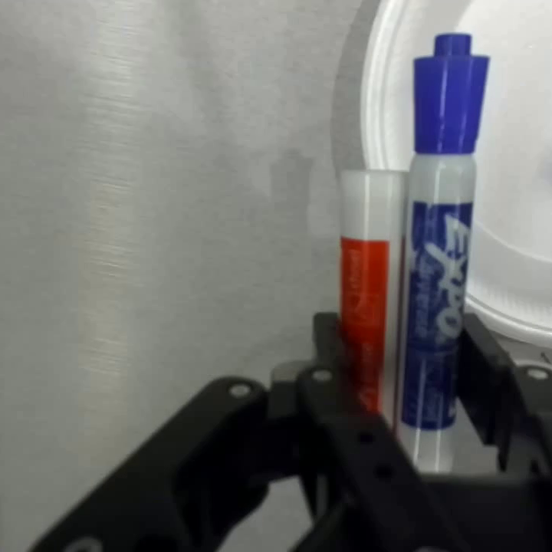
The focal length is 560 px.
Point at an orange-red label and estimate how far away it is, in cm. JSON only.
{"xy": [363, 254], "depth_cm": 14.8}
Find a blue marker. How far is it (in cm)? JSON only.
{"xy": [448, 73], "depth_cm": 13.3}
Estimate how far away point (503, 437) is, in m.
0.14
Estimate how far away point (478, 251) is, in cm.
27.5
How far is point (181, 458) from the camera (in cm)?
9.8
